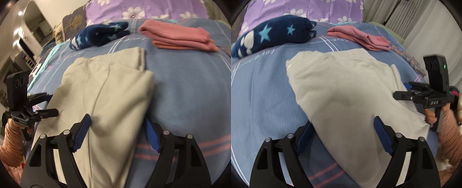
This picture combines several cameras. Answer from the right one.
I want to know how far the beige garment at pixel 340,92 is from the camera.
12.3 cm

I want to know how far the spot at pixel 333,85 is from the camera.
12.3 cm

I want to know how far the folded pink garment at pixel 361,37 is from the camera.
25.1 cm

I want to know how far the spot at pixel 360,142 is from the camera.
9.6 cm

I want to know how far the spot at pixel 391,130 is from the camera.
8.0 cm

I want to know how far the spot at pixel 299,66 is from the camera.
11.6 cm

